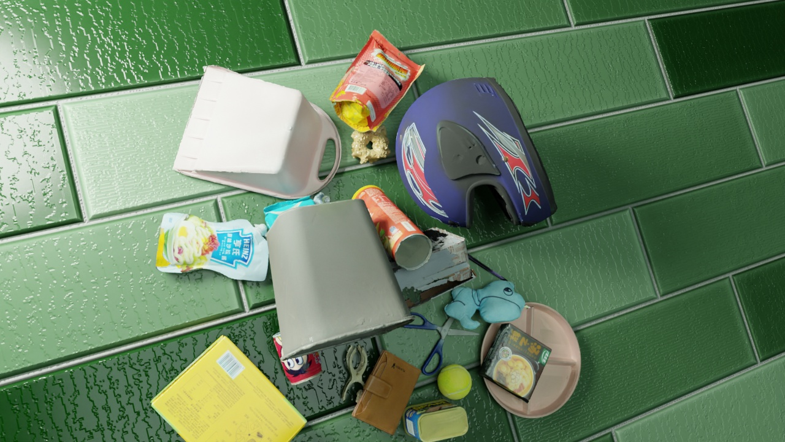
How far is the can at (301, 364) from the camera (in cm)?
100.3
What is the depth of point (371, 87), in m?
1.072
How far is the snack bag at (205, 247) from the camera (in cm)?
100.7
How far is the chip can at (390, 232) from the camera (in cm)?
101.5
